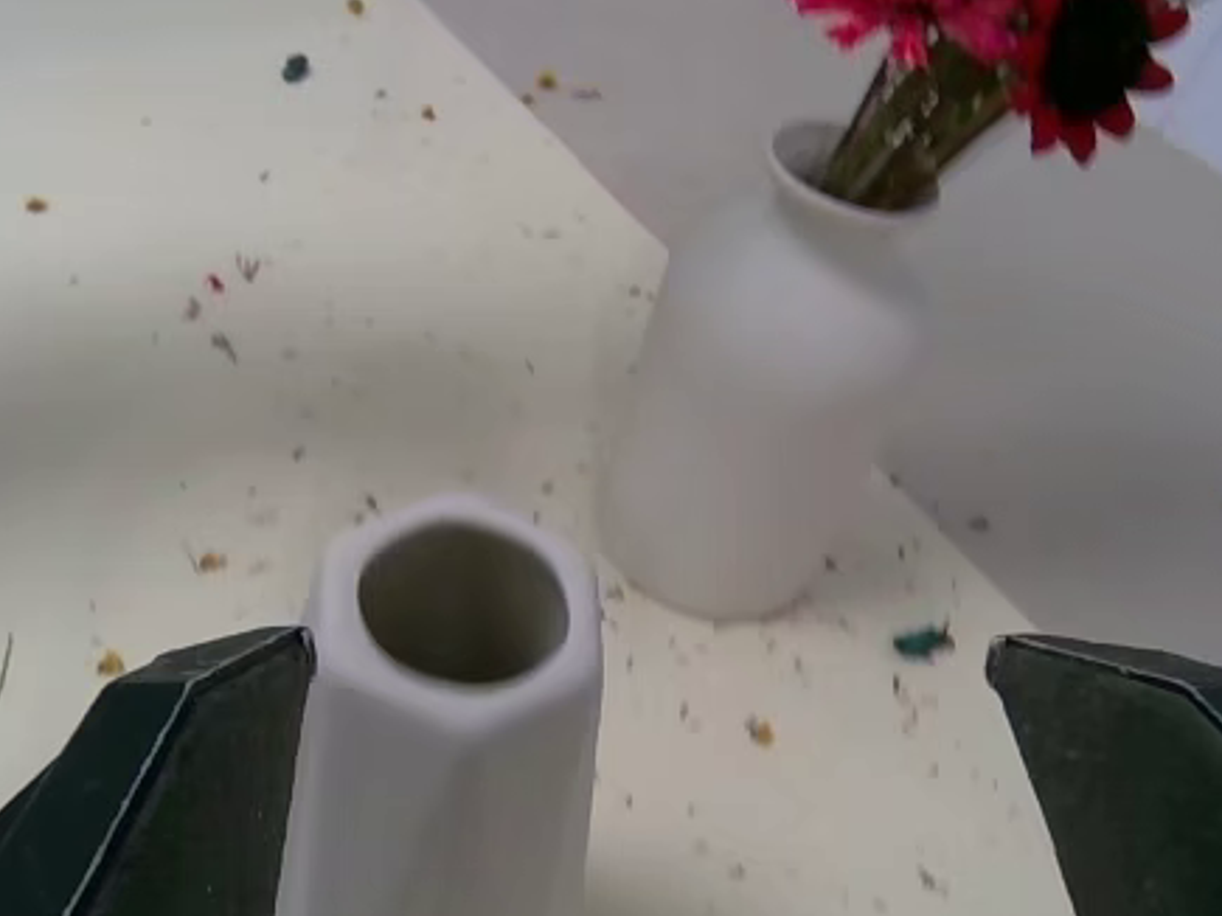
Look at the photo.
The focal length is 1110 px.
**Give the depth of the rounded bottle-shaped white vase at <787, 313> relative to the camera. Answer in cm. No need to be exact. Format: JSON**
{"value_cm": 28}

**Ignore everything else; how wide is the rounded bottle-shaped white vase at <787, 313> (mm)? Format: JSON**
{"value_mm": 69}

